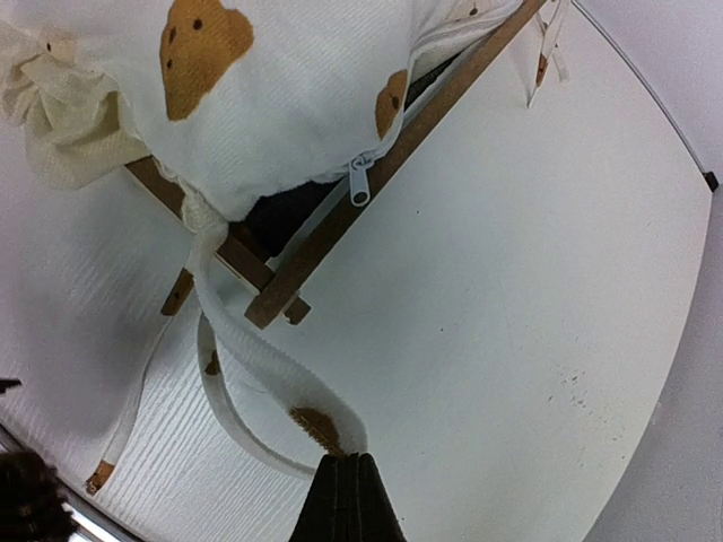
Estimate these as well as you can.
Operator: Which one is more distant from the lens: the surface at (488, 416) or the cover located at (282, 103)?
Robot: the surface at (488, 416)
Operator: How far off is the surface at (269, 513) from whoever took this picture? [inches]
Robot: 9 inches
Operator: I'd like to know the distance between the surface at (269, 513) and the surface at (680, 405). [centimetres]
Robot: 46 centimetres
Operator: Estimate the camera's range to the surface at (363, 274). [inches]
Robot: 10 inches
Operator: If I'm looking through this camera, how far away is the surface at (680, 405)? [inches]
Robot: 13 inches
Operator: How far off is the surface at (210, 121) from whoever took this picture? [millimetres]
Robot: 104 millimetres
